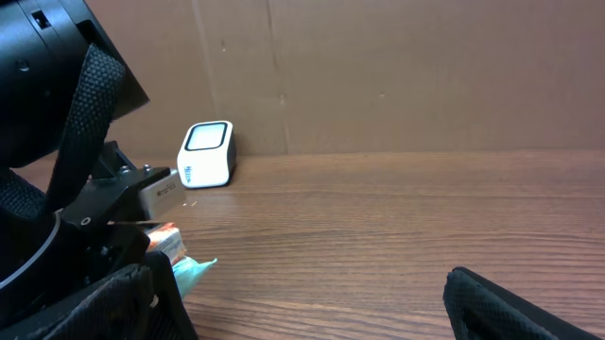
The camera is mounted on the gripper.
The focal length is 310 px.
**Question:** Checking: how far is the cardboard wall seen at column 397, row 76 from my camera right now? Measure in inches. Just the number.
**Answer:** 21.4

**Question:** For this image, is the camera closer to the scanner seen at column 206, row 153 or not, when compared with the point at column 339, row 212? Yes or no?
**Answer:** No

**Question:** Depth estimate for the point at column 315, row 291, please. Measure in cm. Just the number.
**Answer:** 31.9

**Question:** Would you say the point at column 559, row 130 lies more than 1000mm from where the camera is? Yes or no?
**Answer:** No

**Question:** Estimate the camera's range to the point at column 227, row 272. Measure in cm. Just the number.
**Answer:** 35.7

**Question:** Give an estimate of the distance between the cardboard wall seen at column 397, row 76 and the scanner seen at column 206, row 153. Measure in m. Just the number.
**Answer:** 0.363

